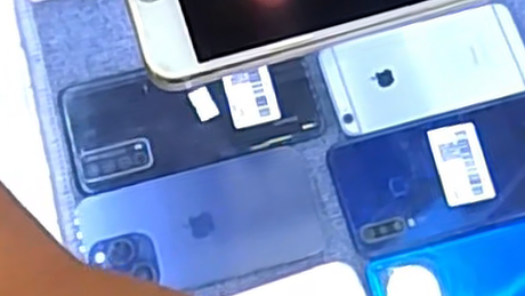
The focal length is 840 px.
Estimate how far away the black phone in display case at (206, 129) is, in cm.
54.7
